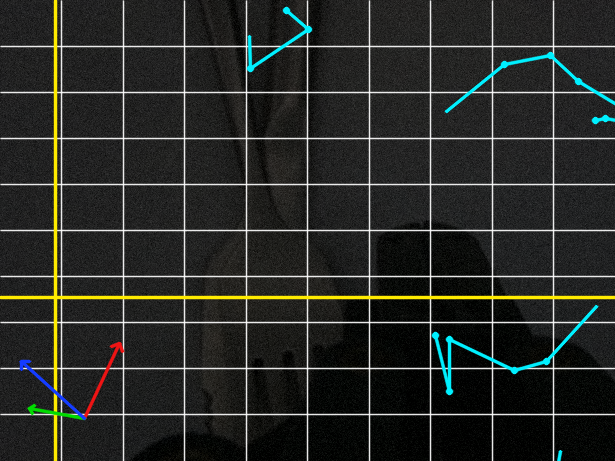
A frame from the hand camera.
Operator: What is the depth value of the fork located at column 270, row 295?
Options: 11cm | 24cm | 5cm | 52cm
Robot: 11cm
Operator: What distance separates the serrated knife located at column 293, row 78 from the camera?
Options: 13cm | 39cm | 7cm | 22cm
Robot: 13cm
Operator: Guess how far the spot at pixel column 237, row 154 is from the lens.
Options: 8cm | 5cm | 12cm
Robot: 12cm
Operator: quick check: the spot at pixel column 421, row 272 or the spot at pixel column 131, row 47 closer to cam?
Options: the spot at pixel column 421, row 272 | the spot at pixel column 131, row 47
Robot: the spot at pixel column 421, row 272
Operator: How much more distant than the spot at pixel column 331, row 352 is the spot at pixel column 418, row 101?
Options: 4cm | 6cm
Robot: 6cm
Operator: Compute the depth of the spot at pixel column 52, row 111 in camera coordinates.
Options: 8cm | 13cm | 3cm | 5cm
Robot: 13cm
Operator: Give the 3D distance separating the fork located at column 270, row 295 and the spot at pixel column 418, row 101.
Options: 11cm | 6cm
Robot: 6cm
